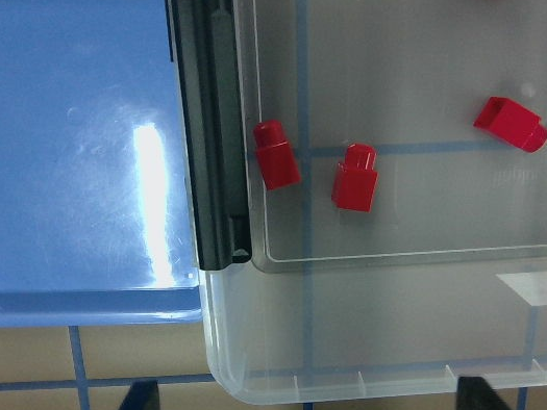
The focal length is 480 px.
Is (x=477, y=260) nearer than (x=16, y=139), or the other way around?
(x=16, y=139)

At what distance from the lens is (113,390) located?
0.51 meters

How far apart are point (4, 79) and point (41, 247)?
0.514ft

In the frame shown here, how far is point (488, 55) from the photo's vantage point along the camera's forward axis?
44.1 centimetres

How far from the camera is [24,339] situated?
1.603 ft

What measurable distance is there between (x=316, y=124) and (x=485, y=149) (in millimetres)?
163

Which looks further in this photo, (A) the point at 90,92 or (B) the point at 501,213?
(B) the point at 501,213

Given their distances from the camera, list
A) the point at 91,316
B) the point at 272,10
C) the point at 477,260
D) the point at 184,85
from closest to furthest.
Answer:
the point at 184,85 → the point at 272,10 → the point at 91,316 → the point at 477,260

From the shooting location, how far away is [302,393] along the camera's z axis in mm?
323

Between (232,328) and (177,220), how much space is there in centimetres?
17.7

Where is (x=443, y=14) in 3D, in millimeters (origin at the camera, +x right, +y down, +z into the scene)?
(149, -168, 430)

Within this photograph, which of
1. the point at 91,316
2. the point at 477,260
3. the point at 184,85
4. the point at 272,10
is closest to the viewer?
the point at 184,85

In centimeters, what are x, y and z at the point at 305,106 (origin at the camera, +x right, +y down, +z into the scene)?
(2.9, -9.0, 44.4)

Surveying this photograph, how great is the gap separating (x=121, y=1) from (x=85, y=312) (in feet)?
0.94

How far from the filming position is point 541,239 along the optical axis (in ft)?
1.60

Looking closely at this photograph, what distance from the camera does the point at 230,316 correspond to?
1.012 feet

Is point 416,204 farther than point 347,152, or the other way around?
point 416,204

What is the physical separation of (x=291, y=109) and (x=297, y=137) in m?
0.03

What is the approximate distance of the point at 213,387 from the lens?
51.4 cm

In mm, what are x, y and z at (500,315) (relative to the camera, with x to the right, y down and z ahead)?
(234, 115, 499)

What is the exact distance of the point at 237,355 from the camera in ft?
1.05

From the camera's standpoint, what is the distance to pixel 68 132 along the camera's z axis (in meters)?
0.44

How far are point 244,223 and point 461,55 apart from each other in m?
0.28
